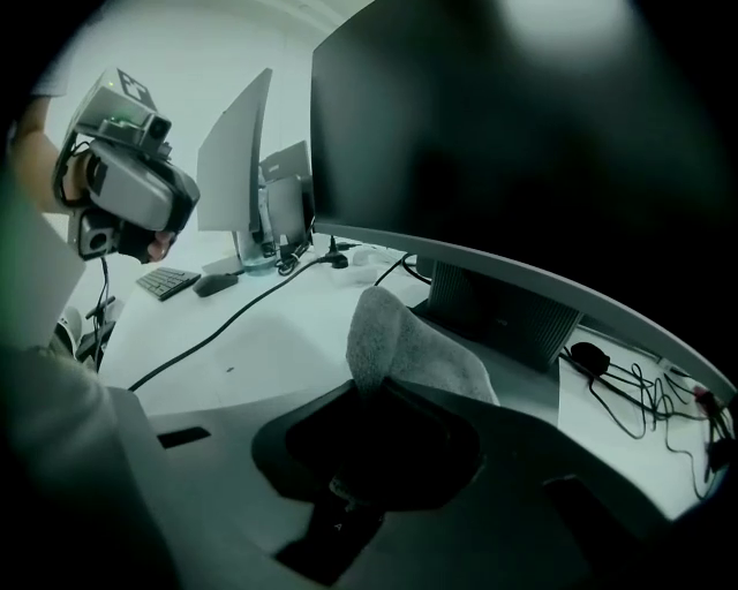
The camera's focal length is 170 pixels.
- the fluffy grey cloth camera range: 11.3 centimeters
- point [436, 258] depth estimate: 14.1 centimeters
